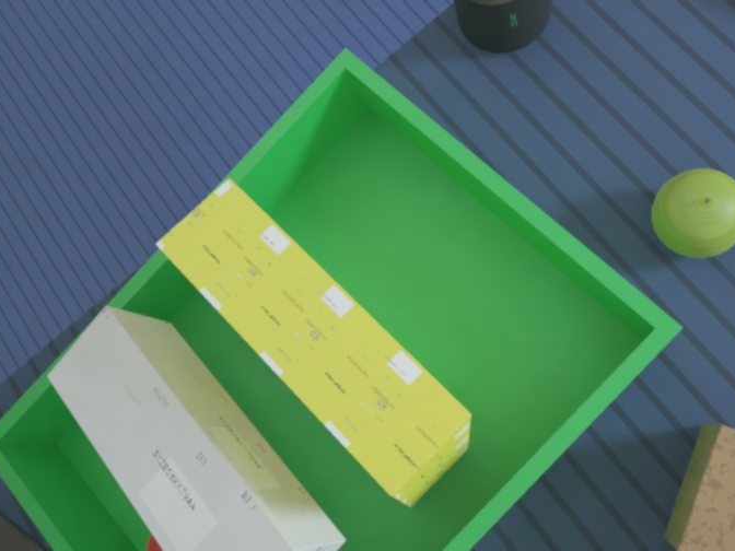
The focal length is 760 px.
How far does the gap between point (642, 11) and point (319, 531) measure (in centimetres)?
44.6

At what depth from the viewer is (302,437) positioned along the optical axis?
1.903ft

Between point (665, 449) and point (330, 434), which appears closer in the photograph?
point (665, 449)

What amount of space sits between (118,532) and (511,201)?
1.283 feet

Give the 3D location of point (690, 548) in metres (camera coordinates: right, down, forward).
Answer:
(0.188, 0.159, 0.447)

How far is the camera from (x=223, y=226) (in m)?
0.453

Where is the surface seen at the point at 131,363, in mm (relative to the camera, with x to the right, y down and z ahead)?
(-152, 57, 489)

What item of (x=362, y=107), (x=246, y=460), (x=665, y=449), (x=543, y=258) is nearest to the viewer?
(x=246, y=460)

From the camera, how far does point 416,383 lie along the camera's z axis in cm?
40.9

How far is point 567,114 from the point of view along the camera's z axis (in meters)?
0.583

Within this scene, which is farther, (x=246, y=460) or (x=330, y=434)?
(x=330, y=434)

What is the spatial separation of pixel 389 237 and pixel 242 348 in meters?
0.146

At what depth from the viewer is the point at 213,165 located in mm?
1688

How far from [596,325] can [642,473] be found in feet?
0.345

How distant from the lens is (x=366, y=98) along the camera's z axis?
0.593m

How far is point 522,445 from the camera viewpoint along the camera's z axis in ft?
1.773

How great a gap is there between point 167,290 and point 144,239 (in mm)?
1159

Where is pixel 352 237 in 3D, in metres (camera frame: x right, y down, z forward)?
(-0.012, -0.030, 0.602)

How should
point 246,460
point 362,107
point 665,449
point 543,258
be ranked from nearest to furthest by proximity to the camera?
1. point 246,460
2. point 665,449
3. point 543,258
4. point 362,107

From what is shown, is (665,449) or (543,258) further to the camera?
(543,258)

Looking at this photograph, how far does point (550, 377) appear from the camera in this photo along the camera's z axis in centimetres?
54.5

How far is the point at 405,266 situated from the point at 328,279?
0.161 m

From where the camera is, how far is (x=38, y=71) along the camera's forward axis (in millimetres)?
1857
